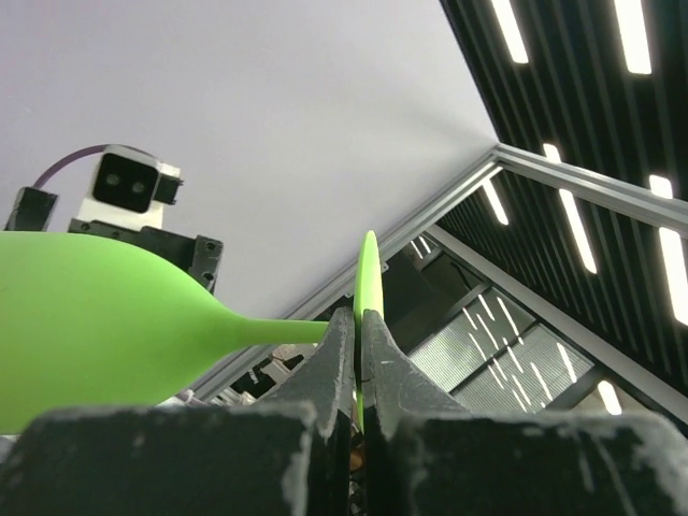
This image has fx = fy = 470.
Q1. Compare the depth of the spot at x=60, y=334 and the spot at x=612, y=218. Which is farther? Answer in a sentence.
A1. The spot at x=612, y=218 is more distant.

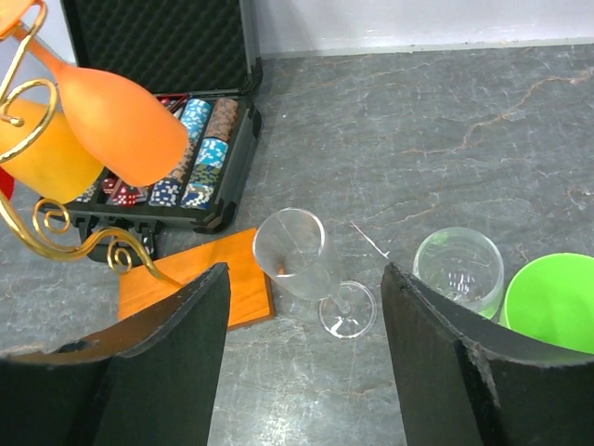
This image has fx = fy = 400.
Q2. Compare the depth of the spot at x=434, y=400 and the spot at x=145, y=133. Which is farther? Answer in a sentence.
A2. The spot at x=145, y=133 is more distant.

